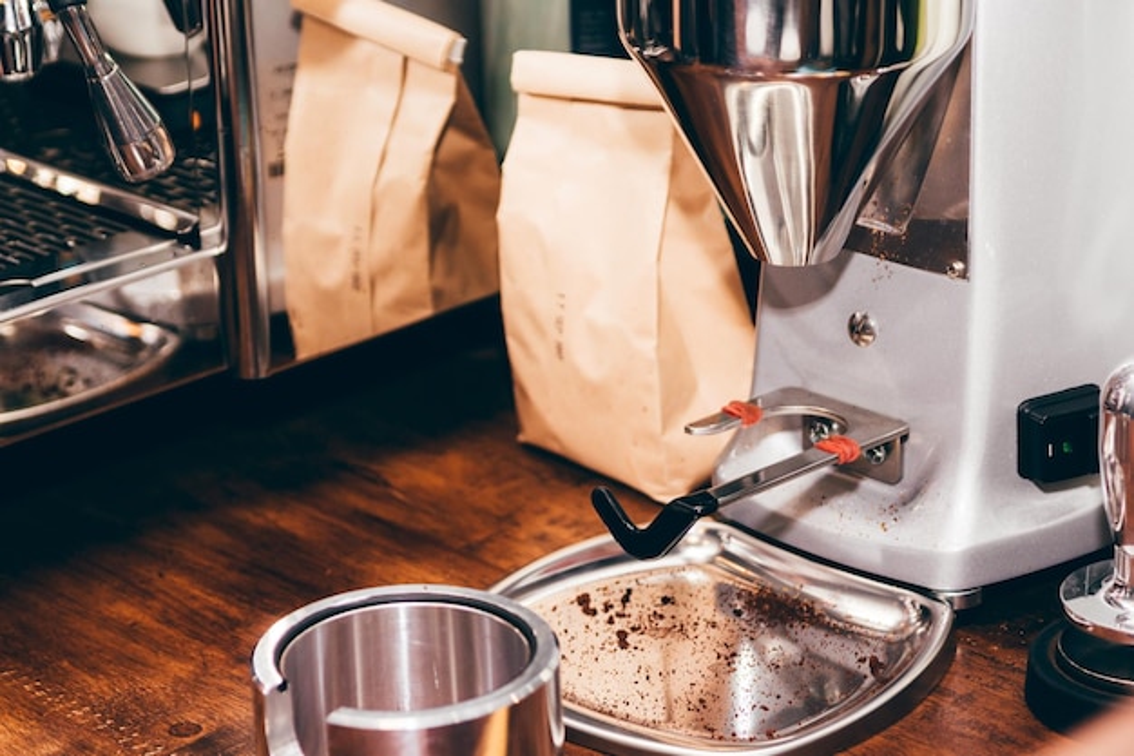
Estimate the distance that separates the folded top of paper bag at pixel (584, 78) and the brown paper coffee bag at pixel (616, 276). (in feet) Leave out the unit. 0.3
How far from the camera would you say the folded top of paper bag at pixel (584, 78) is (feet)? Leave out the unit. 4.4
what depth is the spot at pixel (893, 546) at
(in feet) Leave out the unit. 4.0
Please tell me the depth of the brown paper coffee bag at pixel (616, 276) as seen from the camera. (in feet) Leave out the unit. 4.4
how far away is the spot at pixel (893, 546) from the spot at pixel (993, 486)
(in feet) Leave out the unit. 0.2
please estimate depth for the spot at pixel (975, 242)
(in feet) Leave out the unit. 3.9
please estimate depth for the spot at pixel (993, 486)
(in feet) Leave out the unit. 4.0
If I drew a straight line from the spot at pixel (203, 586) to the spot at pixel (975, 242), how long would it be (feet)? Leave out the unit. 1.4
